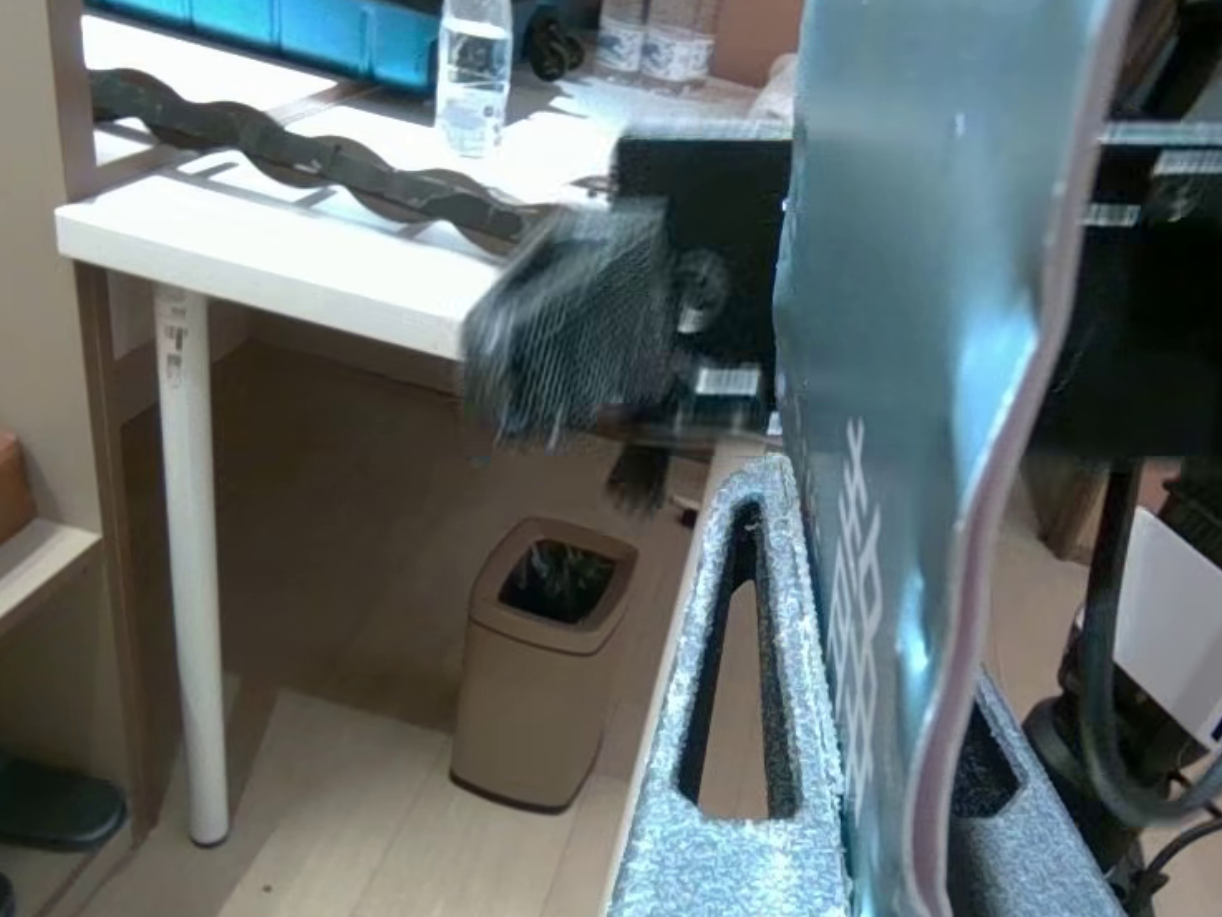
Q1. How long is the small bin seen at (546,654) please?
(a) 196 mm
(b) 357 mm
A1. b

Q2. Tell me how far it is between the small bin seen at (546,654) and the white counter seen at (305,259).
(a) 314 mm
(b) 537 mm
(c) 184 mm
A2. b

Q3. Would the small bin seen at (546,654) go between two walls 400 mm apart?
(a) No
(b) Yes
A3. b

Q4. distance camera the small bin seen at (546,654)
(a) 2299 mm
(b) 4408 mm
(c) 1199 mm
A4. c

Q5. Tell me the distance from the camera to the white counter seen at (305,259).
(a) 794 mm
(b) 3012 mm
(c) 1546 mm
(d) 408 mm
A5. a

